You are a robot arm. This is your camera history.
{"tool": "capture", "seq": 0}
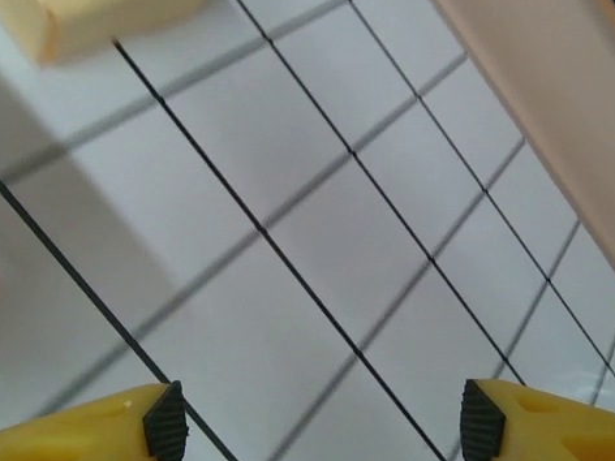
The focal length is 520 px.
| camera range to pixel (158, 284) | 10.8 inches |
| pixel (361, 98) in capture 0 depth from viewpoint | 15.5 inches |
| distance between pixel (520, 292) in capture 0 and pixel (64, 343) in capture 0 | 13.7 inches |
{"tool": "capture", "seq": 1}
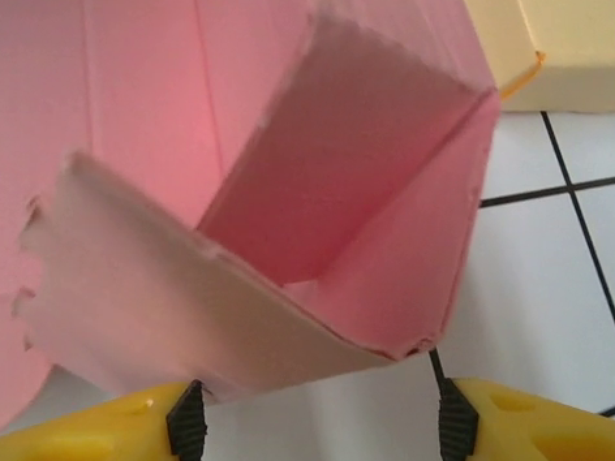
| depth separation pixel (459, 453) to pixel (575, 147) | 6.7 inches |
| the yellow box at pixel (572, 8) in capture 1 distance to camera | 8.4 inches |
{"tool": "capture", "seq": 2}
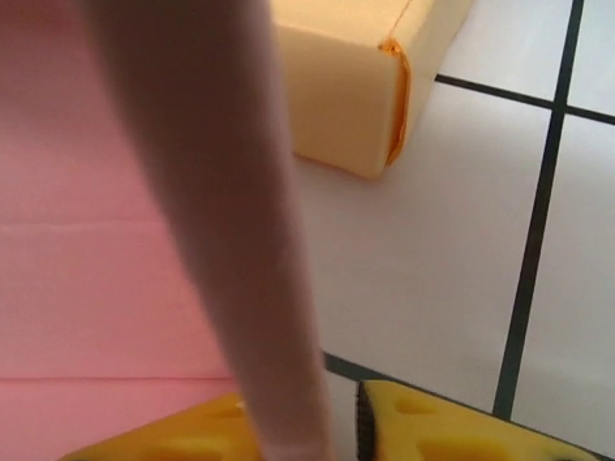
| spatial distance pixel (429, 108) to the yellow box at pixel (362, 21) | 2.0 inches |
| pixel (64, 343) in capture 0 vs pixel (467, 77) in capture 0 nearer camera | pixel (64, 343) in capture 0 |
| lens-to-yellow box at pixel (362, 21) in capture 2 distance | 4.5 inches |
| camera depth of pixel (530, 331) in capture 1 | 8.5 inches |
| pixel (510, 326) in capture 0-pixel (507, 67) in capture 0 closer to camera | pixel (510, 326) in capture 0 |
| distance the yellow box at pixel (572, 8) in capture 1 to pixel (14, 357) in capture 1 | 9.7 inches |
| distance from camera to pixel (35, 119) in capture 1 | 6.6 inches |
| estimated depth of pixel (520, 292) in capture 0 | 16.9 inches |
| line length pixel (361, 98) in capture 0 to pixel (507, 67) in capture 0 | 7.7 inches |
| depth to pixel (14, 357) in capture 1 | 5.9 inches |
